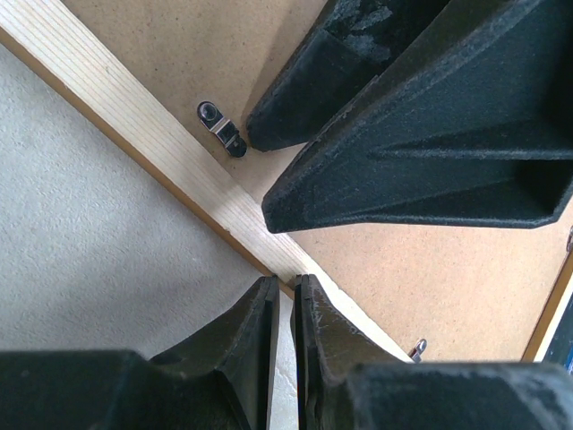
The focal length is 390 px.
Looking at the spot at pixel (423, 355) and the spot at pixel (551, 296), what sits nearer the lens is the spot at pixel (423, 355).
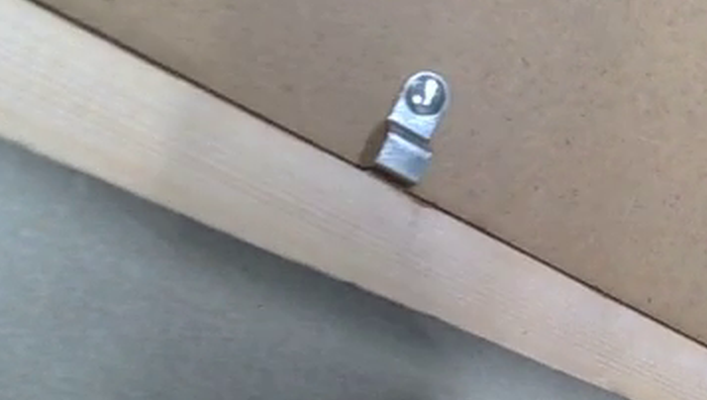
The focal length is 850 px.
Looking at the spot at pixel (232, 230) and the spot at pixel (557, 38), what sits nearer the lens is the spot at pixel (232, 230).
